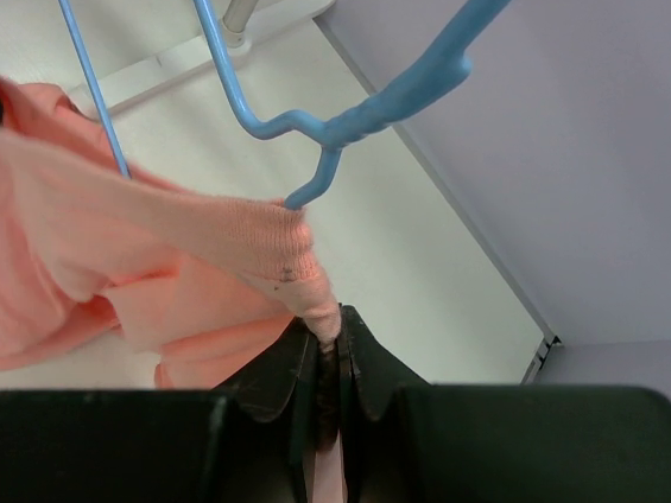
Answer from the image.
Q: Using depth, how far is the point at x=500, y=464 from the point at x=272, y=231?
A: 0.095 metres
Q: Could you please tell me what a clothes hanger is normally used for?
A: It is normally used for hanging up clothes to store or dry them.
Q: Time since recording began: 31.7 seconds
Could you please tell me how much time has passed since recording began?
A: 31.7 seconds
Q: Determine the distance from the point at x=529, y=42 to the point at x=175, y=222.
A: 0.504 metres
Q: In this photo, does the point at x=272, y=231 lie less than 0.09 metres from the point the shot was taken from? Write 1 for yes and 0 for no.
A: 0
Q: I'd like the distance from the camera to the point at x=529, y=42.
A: 0.513 metres
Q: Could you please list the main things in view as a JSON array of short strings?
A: ["clothes hanger", "garment", "gripper fingers", "rail", "wall"]
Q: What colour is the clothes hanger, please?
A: Light blue
